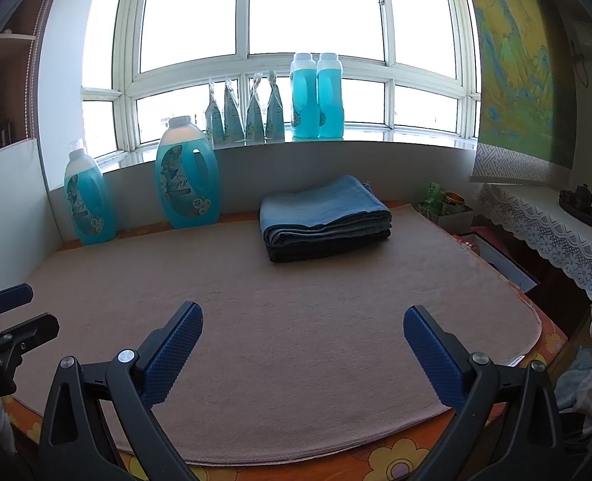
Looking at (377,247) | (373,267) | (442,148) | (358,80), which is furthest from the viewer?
(358,80)

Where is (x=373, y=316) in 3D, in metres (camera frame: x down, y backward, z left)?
(0.103, -0.308, -0.104)

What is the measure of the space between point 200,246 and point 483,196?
1.03m

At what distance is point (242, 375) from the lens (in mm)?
235

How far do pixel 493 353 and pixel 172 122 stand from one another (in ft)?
2.41

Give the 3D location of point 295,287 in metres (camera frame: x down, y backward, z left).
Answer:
(0.072, -0.369, 0.001)

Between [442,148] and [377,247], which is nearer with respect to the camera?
[377,247]

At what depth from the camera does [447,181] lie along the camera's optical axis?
0.72 meters

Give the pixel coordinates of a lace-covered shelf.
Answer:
(557, 232)

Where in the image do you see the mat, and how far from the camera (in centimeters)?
[300,322], 30.7 centimeters

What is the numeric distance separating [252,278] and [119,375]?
0.34m

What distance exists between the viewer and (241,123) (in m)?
0.70

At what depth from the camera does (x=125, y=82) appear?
91.7cm

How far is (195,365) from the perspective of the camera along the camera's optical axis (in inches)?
9.54

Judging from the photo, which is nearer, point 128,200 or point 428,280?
point 428,280

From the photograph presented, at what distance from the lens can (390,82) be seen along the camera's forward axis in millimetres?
1196

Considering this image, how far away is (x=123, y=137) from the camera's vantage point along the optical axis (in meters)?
1.05

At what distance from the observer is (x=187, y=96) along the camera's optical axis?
1.10m

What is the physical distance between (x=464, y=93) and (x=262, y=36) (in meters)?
1.46
